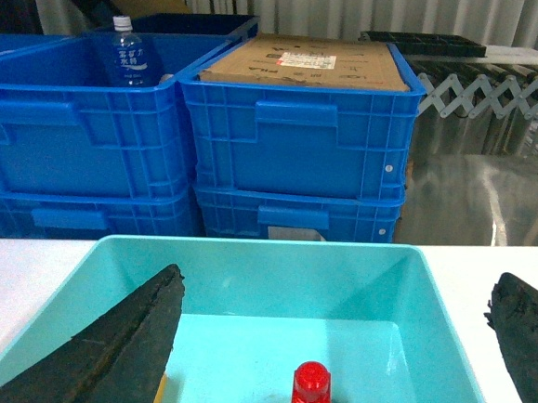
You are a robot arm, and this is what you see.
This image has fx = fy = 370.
Getting the blue box at pixel [432, 285] to the red block at pixel [311, 387] means moving it which way on screen, right or left? -> Left
Picture-wise, does getting the red block at pixel [311, 387] to the blue box at pixel [432, 285] require moving it down or up? -> Up
